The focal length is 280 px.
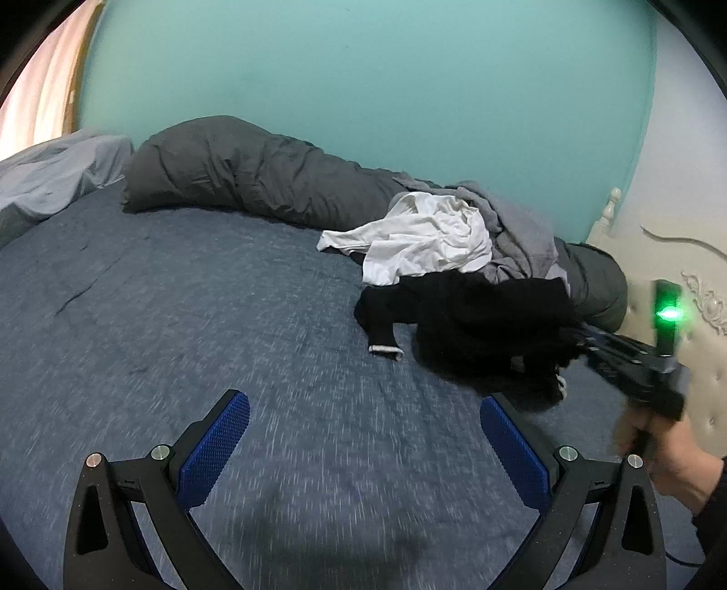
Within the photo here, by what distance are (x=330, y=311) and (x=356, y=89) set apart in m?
0.81

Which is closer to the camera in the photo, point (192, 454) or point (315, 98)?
point (192, 454)

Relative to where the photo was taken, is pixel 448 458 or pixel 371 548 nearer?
pixel 371 548

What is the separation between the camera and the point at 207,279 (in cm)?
42.3

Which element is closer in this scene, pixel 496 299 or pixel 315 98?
pixel 496 299

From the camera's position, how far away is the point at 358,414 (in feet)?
1.06

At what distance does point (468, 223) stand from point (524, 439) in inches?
24.76

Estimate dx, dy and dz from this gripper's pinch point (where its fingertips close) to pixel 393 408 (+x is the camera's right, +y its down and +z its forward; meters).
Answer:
(0.037, 0.093, 0.217)

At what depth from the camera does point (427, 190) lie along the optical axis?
2.322ft

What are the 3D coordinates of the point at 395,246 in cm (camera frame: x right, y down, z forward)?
(6.4, -13.5, 58.5)

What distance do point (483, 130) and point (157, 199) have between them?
1071 mm

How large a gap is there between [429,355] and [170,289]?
1.461ft

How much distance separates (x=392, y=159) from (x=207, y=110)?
747 mm

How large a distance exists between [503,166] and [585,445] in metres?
0.97

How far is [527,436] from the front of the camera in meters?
0.07

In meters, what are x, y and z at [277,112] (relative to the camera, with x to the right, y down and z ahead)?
(-0.310, -0.700, 0.774)

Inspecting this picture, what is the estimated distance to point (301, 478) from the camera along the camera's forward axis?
237mm

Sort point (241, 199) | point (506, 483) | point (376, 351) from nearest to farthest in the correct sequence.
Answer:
point (506, 483) < point (376, 351) < point (241, 199)

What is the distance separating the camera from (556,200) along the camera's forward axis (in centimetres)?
93.6

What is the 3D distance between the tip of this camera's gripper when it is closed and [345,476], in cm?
18.7

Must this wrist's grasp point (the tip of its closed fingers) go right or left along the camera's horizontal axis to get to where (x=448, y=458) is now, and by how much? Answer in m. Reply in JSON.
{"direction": "right", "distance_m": 0.104}

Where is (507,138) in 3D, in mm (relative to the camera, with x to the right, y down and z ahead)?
(540, -651, 816)

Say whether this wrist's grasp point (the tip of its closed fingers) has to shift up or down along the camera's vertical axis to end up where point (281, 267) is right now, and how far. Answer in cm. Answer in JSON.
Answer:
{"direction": "up", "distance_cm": 11.6}

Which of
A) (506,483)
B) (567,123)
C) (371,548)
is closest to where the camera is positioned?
(371,548)

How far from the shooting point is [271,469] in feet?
0.77

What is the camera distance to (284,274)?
1.652 ft

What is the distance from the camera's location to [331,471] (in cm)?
25.4
